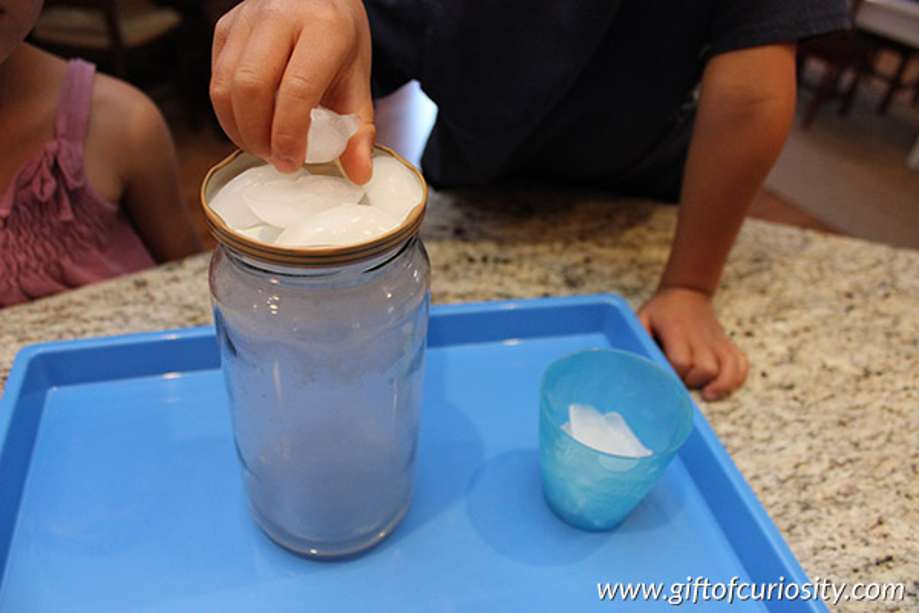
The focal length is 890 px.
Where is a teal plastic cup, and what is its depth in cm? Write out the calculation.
Pixel: (599, 471)
Opposite edges: (575, 524), (636, 354)
Apparent size = √((636 - 575)² + (524 - 354)²) = 181 px
Actual size ≈ 9.4 cm
Distance = focal length · actual size / apparent size = 890 · 9.4 / 181 = 46.2 cm
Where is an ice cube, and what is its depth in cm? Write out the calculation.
Pixel: (339, 227)
Opposite edges: (274, 241), (397, 219)
Apparent size = √((397 - 274)² + (241 - 219)²) = 125 px
Actual size ≈ 5.0 cm
Distance = focal length · actual size / apparent size = 890 · 5.0 / 125 = 35.6 cm
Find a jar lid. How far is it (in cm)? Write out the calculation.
Pixel: (302, 252)
Opposite edges: (201, 204), (414, 233)
Apparent size = √((414 - 201)² + (233 - 204)²) = 215 px
Actual size ≈ 8.4 cm
Distance = focal length · actual size / apparent size = 890 · 8.4 / 215 = 34.8 cm
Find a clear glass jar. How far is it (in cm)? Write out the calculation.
Pixel: (325, 385)
Opposite edges: (316, 253), (334, 553)
Apparent size = √((334 - 316)² + (553 - 253)²) = 301 px
Actual size ≈ 13.6 cm
Distance = focal length · actual size / apparent size = 890 · 13.6 / 301 = 40.2 cm
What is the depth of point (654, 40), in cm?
64.0
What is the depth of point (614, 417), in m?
0.486
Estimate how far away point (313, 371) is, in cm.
38.9
